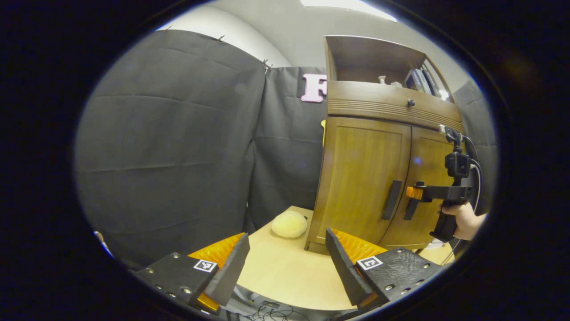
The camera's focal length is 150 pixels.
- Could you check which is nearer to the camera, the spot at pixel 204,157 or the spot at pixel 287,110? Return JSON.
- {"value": "spot at pixel 204,157"}
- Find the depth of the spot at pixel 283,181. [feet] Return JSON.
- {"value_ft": 4}
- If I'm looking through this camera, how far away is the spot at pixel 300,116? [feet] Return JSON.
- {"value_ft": 4}
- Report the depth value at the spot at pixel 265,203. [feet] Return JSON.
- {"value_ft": 5}
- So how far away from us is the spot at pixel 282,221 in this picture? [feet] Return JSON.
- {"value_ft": 2}
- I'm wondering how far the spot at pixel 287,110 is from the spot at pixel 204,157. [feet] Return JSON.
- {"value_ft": 3}
